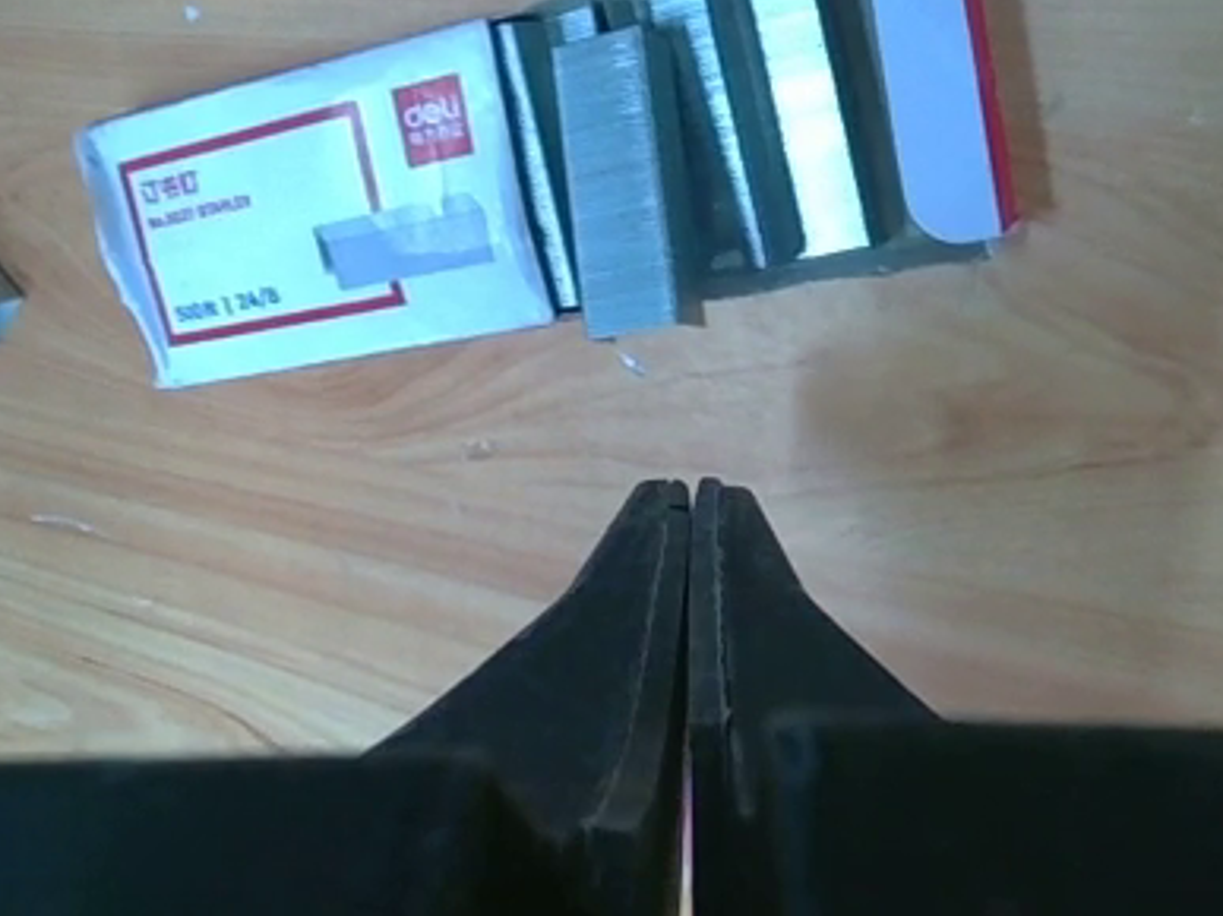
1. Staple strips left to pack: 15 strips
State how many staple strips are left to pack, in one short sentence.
There are 15 strips left to pack.
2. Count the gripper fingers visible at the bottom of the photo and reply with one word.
Two
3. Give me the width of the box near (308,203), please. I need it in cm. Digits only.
3.8
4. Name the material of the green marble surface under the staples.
It's wood-grained and brown, not green marble.
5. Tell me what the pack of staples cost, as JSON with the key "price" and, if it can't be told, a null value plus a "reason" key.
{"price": null, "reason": "The photo can't show what it cost."}
